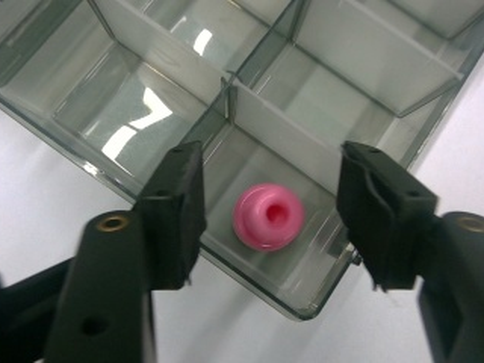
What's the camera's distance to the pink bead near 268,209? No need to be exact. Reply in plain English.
From the viewpoint of this photo, the pink bead near 268,209 is 0.12 metres away.

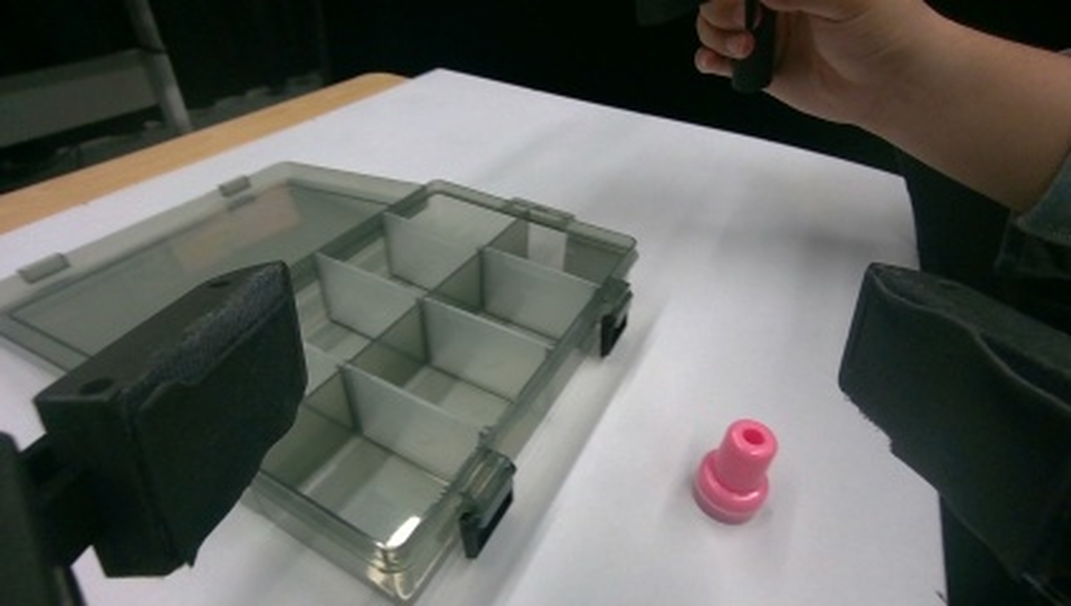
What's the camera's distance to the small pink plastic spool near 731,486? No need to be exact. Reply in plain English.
From the viewpoint of this photo, the small pink plastic spool near 731,486 is 0.20 metres away.

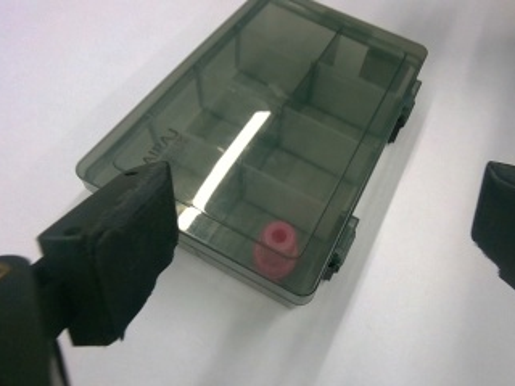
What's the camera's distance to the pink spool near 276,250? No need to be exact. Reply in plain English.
From the viewpoint of this photo, the pink spool near 276,250 is 0.17 metres away.

